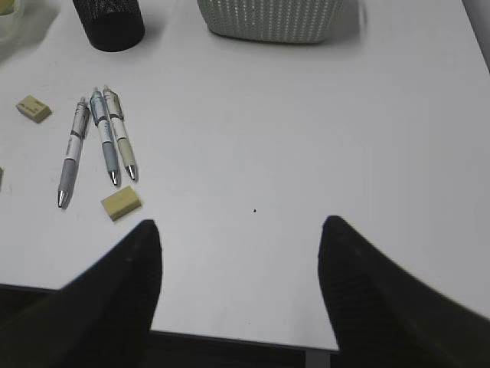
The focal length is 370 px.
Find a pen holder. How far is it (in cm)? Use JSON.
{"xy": [111, 23], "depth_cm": 44.9}
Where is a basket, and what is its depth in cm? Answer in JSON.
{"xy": [268, 18], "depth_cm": 45.0}
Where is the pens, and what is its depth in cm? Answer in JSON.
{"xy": [106, 141], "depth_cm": 39.0}
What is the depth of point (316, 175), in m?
0.371
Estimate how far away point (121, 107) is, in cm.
42.6
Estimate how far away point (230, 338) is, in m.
0.292
